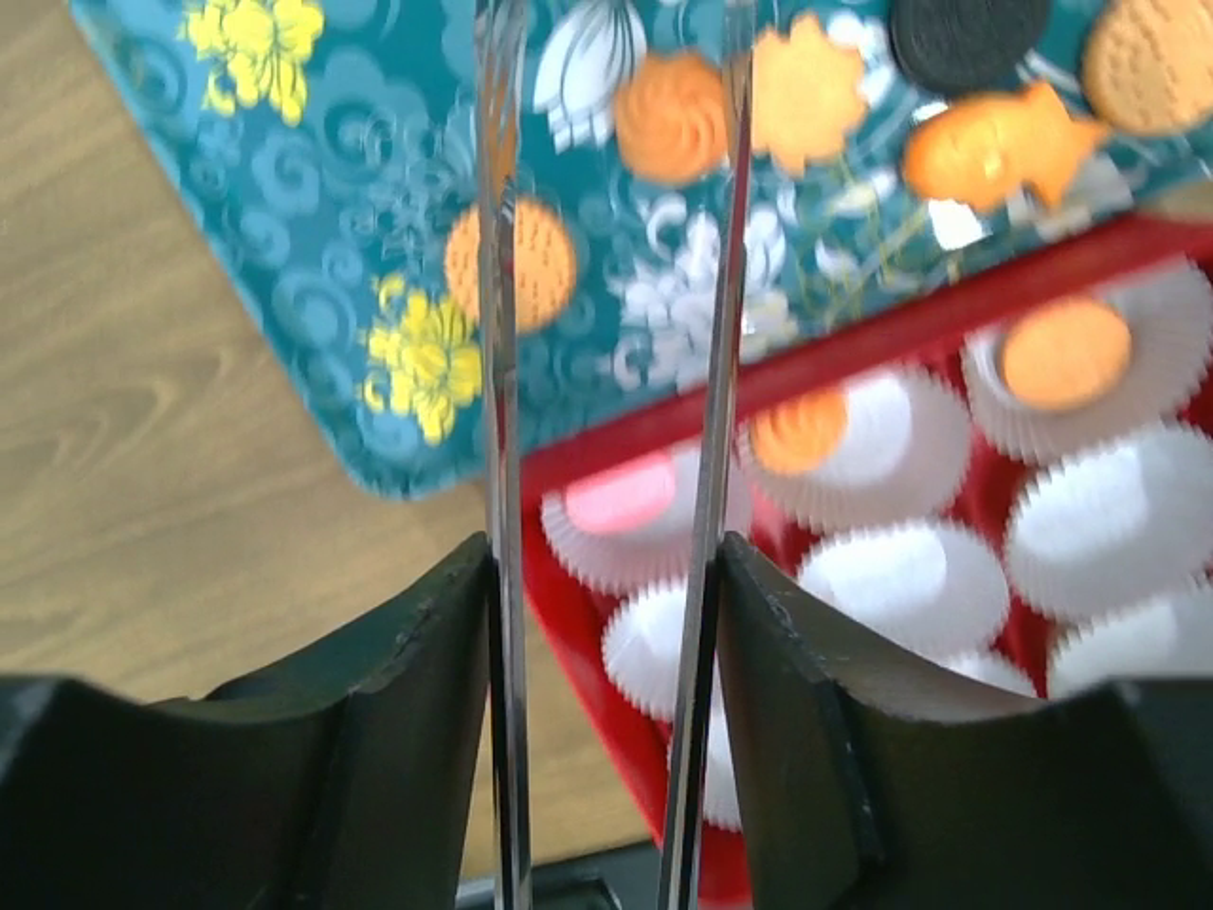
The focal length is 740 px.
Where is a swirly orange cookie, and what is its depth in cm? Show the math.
Location: (671, 133)
Endpoints: (614, 122), (722, 116)
Size in pixels = √((722 - 614)² + (122 - 116)²) = 108 px
True size ≈ 3.6 cm
Depth = focal length × true size / size in pixels = 740 × 3.6 / 108 = 24.7 cm
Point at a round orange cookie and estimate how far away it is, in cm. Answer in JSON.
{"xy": [1068, 351], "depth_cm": 26.2}
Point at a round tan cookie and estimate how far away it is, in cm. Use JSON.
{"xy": [1147, 61], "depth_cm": 22.7}
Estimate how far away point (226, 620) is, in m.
0.35
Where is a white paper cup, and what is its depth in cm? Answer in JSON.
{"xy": [1109, 529], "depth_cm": 29.3}
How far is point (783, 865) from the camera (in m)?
0.09
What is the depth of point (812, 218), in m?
0.26
